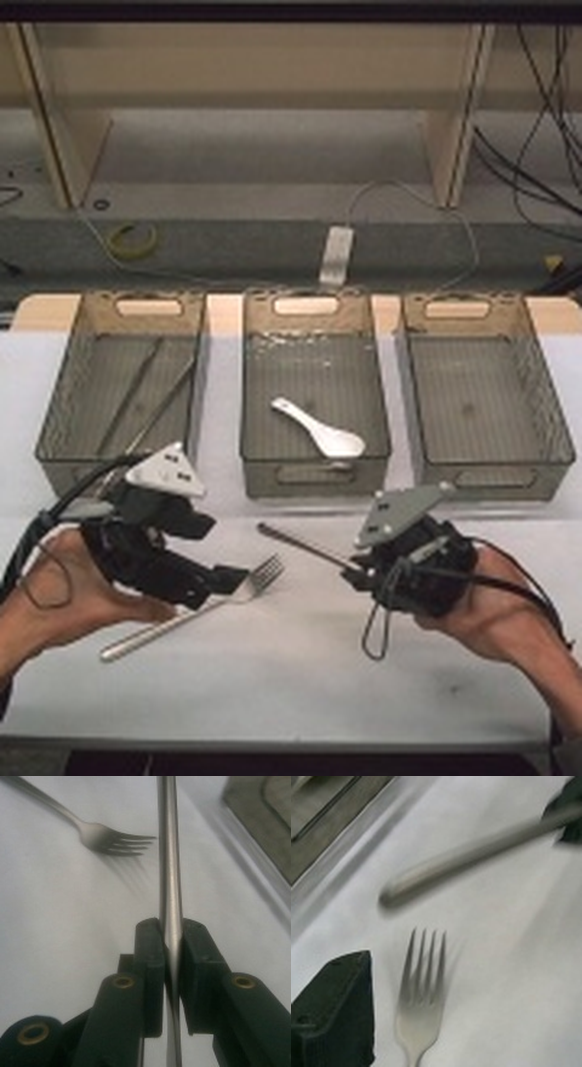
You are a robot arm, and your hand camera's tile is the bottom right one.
Camera distance of the spot at pixel (482,793)? In mm, please. Number only.
290
Is the spot at pixel (419,1014) less than 300 millimeters away from where the picture was taken?
Yes
In this image, which is closer: the fork seen at (419,1014) or the spot at pixel (369,882)?
fork seen at (419,1014)
The fork seen at (419,1014) to the spot at pixel (458,839), how far? In mm, please. Number only.
120
Give me the range from the camera to the spot at pixel (451,906). In mm, please. Number only.
248
